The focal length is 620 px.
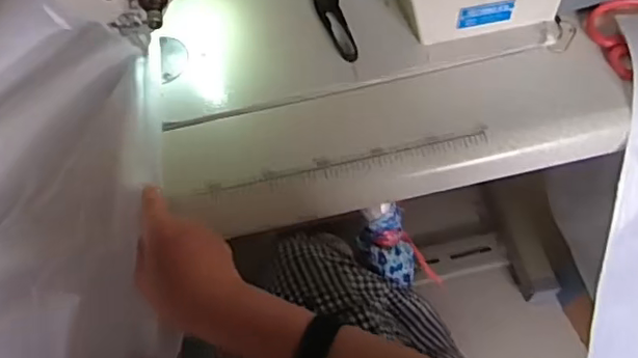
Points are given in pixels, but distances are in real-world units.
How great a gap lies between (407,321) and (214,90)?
1.167 ft

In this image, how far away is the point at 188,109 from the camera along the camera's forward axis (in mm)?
617

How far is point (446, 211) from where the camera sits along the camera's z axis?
1322mm

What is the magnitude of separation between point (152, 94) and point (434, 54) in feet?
0.936

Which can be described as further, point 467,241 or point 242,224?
point 467,241

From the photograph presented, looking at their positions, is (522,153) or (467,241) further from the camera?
(467,241)

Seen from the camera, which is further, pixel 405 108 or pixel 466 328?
pixel 466 328

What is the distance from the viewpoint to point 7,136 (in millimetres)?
594

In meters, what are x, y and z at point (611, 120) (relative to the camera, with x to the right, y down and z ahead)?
(0.280, -0.056, 0.582)

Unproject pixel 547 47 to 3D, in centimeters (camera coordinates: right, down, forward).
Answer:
(23.2, -13.4, 61.9)

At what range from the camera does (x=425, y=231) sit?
132.4 centimetres

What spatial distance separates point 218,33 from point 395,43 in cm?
18.7

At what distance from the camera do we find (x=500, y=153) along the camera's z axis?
575 mm

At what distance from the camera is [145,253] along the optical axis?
0.487 metres

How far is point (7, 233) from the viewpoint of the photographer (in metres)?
0.547

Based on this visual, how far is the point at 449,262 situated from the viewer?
1.296 m

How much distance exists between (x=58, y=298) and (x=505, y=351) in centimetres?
97.6

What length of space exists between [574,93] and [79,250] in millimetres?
478

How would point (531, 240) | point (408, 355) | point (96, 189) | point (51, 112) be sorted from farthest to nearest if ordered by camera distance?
point (531, 240)
point (51, 112)
point (96, 189)
point (408, 355)

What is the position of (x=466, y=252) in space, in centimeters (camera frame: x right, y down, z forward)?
(31.3, 15.7, 130.8)

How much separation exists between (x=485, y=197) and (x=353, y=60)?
771 mm

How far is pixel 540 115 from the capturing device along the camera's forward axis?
58.5 cm

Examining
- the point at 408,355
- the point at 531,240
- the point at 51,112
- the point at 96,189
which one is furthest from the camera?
the point at 531,240
